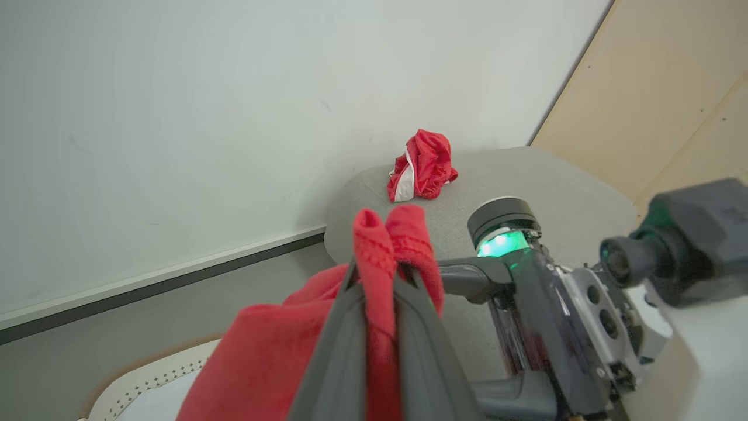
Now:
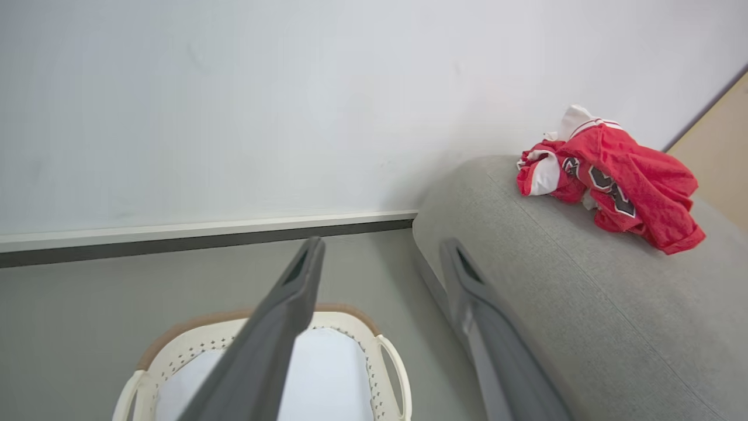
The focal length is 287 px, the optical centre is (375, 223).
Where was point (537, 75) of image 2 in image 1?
[399, 95]
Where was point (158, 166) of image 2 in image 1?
[63, 240]
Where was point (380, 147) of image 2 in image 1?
[276, 178]
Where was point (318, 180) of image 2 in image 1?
[225, 218]
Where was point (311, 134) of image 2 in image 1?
[206, 181]
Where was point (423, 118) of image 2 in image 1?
[308, 147]
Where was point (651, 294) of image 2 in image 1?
hidden
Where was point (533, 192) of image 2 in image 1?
[398, 196]
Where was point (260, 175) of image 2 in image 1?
[167, 226]
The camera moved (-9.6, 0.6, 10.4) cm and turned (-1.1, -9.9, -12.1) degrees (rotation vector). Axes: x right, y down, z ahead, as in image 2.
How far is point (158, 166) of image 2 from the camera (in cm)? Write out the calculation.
Match in image 1: (63, 240)
Lens distortion: too large to triangulate
Estimated depth ≈ 43.7 cm
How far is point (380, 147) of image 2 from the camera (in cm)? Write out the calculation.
Match in image 1: (276, 178)
Lens distortion: small
Without the rotation = (276, 178) rotated by (1.1, 9.9, 12.1) degrees = (340, 160)
Disparity in x = 340 - 380 = -40 px
Pixels from centre = 340 - 375 = -35 px
Depth = (focal length · move right - pixels from centre · move ahead) / disparity = (287 · (-9.6) - (-35) · 10.4) / (-40) = (-2755.2 - (-364)) / (-40) = -2391.2 / (-40) = 59.8 cm
